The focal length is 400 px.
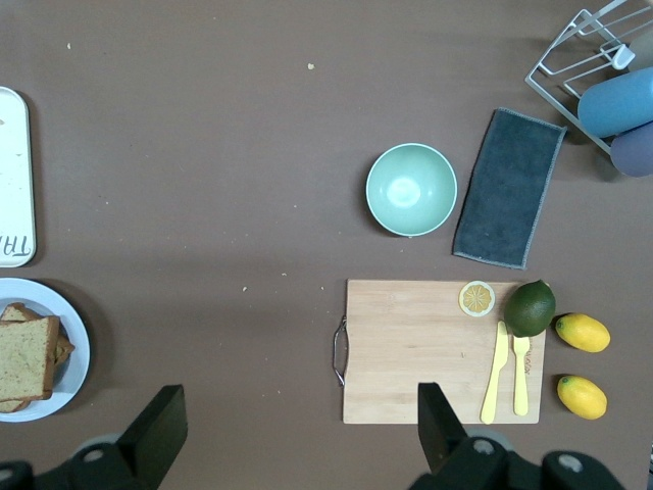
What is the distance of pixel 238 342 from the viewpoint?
2.066 ft

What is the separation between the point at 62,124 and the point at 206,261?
29.8cm

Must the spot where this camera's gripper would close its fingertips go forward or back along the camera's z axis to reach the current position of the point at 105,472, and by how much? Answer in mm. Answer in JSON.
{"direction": "back", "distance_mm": 68}

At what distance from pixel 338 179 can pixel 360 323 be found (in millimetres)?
229

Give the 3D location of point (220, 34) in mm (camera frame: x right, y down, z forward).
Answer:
(-162, -319, 589)

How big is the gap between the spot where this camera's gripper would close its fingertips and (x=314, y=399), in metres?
0.52

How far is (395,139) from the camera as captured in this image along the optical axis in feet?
2.02

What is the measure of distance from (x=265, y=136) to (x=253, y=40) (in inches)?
5.65

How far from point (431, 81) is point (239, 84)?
0.968 feet

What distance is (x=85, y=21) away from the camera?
578 mm

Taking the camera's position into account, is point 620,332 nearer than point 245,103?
No

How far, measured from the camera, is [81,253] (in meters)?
0.61

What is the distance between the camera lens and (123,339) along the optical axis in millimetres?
622

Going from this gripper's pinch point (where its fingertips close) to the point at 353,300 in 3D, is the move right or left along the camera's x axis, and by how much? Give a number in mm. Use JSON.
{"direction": "right", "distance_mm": 50}

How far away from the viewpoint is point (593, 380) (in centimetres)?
66.4

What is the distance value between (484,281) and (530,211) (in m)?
0.13

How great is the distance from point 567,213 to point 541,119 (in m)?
0.16

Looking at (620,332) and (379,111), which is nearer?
(379,111)

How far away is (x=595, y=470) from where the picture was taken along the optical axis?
0.09m

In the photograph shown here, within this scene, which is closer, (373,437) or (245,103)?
(245,103)

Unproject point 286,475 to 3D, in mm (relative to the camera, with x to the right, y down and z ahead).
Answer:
(-71, 380, 651)

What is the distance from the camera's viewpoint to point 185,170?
1.985ft

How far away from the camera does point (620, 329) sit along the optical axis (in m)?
0.66

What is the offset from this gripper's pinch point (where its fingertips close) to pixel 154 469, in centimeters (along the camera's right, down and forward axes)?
(-4.4, 1.0, -4.2)

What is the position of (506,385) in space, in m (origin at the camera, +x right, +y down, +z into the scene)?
(0.292, 0.228, 0.645)
